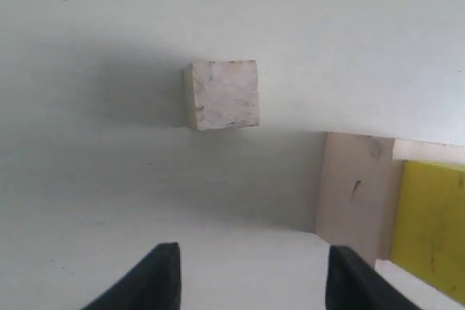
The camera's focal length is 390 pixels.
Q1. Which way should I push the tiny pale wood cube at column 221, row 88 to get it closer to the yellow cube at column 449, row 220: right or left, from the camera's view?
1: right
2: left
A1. 1

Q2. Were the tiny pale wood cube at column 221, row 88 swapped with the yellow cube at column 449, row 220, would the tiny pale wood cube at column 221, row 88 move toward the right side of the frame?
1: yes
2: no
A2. 1

